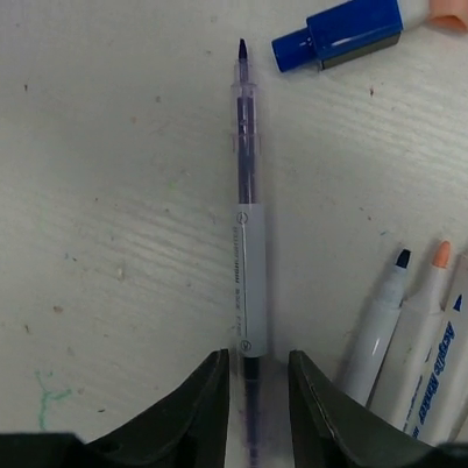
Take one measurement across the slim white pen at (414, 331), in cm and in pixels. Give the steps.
True size ≈ 1.2 cm
Endpoints: (397, 326), (433, 338)
Size in pixels = √((433 - 397)² + (338 - 326)²) = 38 px
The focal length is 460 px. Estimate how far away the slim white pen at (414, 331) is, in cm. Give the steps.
Depth = focal length · true size / size in pixels = 460 · 1.2 / 38 = 14.5 cm
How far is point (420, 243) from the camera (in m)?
0.138
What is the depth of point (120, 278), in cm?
15.6
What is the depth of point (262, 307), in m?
0.147
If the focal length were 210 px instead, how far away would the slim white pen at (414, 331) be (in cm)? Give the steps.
Depth = focal length · true size / size in pixels = 210 · 1.2 / 38 = 6.6 cm
